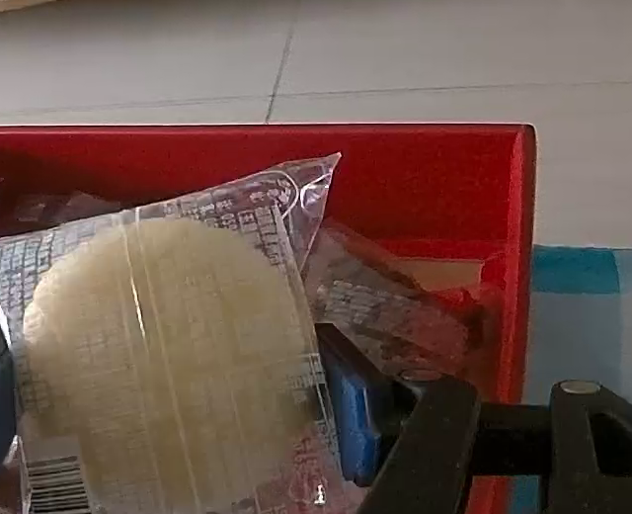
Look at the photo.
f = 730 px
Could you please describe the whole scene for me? A gripper with dark arms and blue pads is at a clear plastic packet holding a pale, round, flat item. Behind the packet is a red box or tray with more clear packaging inside. The surface beyond is pale with thin lines, and there is a blue patterned area on the right.
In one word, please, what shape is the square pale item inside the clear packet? Round
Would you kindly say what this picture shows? It shows a close view of a gripper at a clear packet with a pale round item inside, in front of a red open container.
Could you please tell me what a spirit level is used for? A spirit level is used to check whether a surface is perfectly horizontal or vertical.
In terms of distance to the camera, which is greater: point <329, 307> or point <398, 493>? In terms of distance to the camera, between point <329, 307> and point <398, 493> the larger belongs to point <329, 307>.
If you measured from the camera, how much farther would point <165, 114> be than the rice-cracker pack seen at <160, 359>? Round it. Seen from the camera, point <165, 114> lies further off than the rice-cracker pack seen at <160, 359> by about 72 centimetres.
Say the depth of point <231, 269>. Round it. The estimated depth of point <231, 269> from the camera is 13 centimetres.
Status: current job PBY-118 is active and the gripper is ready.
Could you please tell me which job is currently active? The active job is PBY-118.
